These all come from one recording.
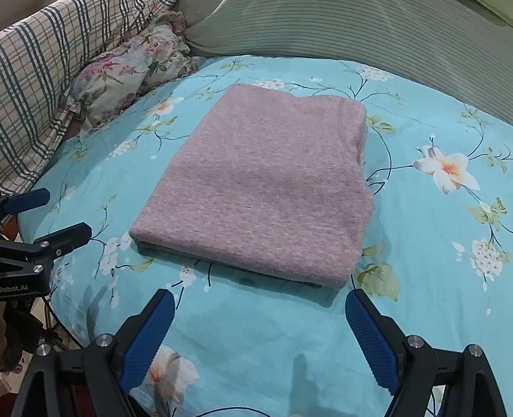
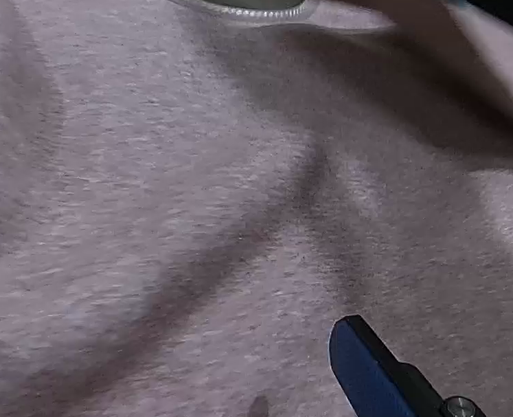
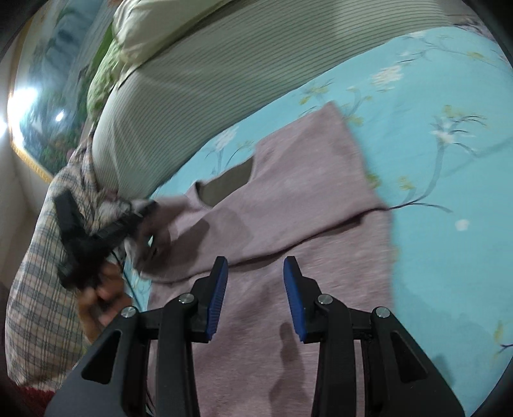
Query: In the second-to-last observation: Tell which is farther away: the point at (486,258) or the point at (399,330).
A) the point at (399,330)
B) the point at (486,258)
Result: B)
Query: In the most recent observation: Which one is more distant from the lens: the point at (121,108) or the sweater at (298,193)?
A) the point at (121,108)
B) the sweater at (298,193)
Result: A)
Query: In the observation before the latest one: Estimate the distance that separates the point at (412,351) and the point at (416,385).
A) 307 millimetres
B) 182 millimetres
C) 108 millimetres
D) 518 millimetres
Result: C)
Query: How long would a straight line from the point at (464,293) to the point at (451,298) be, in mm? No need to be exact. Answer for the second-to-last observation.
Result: 10 millimetres.
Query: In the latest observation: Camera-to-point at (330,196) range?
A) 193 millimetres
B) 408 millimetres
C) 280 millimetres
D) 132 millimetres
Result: A)
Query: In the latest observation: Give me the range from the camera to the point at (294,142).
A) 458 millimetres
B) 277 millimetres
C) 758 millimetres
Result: B)
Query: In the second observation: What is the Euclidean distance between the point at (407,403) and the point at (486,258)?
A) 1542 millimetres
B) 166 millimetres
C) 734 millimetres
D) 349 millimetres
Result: B)
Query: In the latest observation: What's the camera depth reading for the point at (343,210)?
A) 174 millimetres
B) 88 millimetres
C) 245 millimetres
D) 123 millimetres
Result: A)
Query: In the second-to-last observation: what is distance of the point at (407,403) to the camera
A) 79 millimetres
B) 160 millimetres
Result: A)
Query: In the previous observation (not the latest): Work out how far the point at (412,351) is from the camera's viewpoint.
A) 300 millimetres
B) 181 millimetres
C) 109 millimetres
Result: B)
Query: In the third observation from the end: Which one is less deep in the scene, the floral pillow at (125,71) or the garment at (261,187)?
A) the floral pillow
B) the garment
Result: B)
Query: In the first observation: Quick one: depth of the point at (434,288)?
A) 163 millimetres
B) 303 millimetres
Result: A)
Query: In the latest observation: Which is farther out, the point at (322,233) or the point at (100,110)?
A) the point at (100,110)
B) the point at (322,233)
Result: A)
